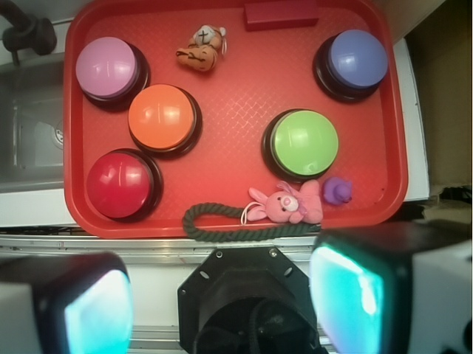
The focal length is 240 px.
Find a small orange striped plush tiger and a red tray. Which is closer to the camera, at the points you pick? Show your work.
Small orange striped plush tiger: at (202, 50), depth ≈ 26.6 cm
Red tray: at (236, 96), depth ≈ 29.4 cm
Depths: 26.6 < 29.4
Closer: small orange striped plush tiger
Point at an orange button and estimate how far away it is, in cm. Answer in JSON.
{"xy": [162, 117], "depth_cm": 26.1}
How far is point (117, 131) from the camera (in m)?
0.29
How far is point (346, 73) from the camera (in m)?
0.27
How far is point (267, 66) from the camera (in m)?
0.30
